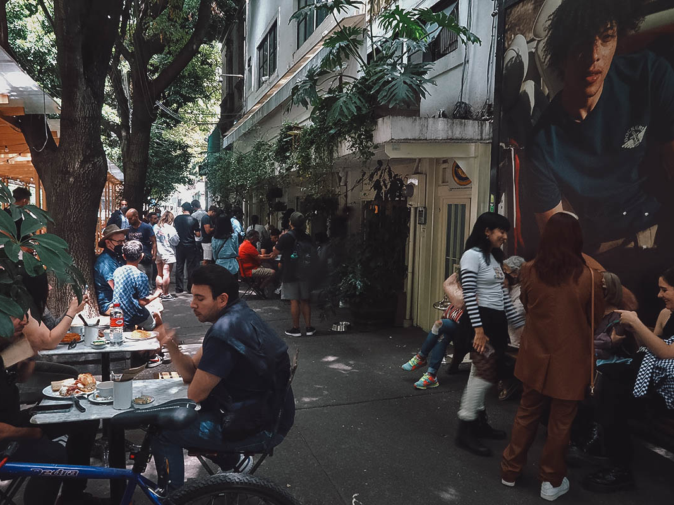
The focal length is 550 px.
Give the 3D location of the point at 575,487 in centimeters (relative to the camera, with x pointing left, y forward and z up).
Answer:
(-167, 391, -165)

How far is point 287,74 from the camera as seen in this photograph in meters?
14.2

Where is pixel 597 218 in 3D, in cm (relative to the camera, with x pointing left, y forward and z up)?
(-233, 499, 31)

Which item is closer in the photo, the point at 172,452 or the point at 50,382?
the point at 172,452

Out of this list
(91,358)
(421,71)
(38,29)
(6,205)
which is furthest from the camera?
(38,29)

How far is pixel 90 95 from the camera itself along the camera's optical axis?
21.5 feet

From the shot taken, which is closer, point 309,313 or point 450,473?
point 450,473

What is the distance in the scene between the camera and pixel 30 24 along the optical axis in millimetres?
17157

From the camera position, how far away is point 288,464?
4.23 meters

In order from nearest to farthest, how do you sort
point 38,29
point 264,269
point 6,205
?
point 6,205
point 264,269
point 38,29

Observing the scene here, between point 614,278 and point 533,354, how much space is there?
122 centimetres

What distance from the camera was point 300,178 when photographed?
398 inches

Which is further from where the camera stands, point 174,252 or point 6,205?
point 174,252

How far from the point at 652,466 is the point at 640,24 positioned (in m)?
3.52

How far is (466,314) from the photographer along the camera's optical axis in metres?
5.31

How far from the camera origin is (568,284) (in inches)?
141

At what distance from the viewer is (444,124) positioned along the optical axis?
6587 mm

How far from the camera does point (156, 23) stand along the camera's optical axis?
13.0 metres

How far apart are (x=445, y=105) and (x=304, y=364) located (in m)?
4.06

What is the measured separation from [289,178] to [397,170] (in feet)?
10.6

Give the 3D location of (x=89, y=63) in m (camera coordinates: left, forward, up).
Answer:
(3.07, 6.73, 2.35)

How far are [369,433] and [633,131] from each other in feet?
11.1

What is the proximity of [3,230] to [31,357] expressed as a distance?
1780 mm
